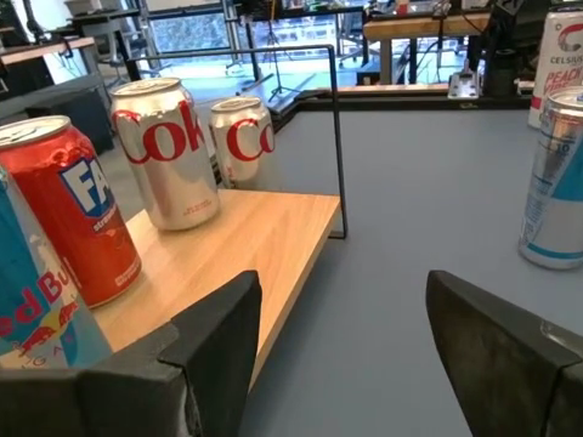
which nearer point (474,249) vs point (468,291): point (468,291)
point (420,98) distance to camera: 73.9 centimeters
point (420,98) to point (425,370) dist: 61.0 centimeters
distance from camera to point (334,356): 27.2 centimeters
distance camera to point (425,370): 24.9 centimeters
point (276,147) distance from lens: 65.0 centimeters
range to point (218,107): 41.7 centimeters
